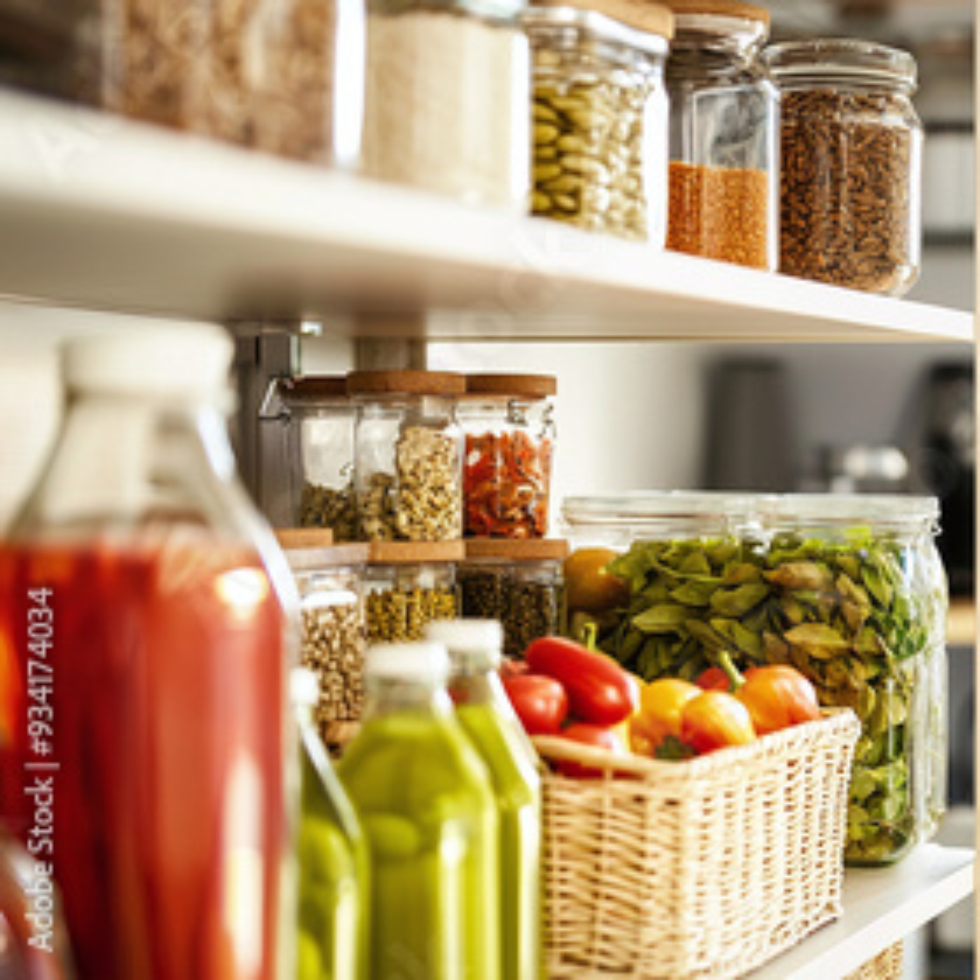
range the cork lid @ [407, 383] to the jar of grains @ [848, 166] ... 1.0 feet.
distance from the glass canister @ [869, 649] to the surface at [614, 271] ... 1.4 feet.
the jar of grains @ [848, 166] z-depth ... 5.9 feet.
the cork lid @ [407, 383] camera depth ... 5.5 feet.
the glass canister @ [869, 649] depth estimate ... 5.9 feet.
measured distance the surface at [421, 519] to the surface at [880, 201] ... 1.1 feet.
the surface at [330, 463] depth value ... 5.6 feet.
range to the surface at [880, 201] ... 5.9 feet.
